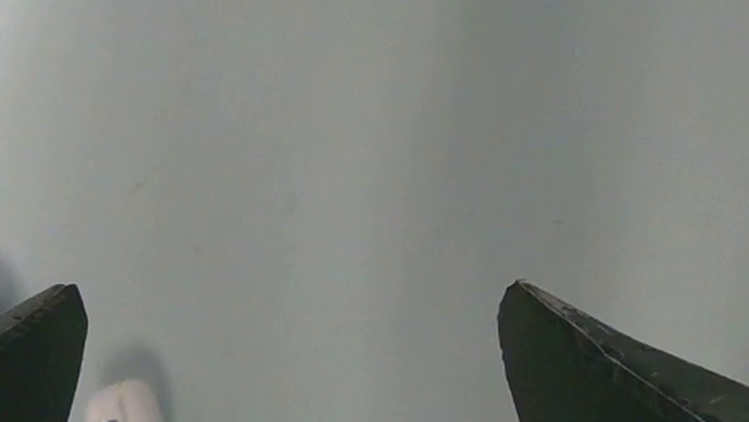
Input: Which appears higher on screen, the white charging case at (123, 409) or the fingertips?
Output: The fingertips are higher in the image.
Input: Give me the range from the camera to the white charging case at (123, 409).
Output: Around 0.431 m.
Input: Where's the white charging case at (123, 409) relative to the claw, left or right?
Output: For the white charging case at (123, 409), it's left.
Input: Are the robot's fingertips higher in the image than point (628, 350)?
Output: Yes.
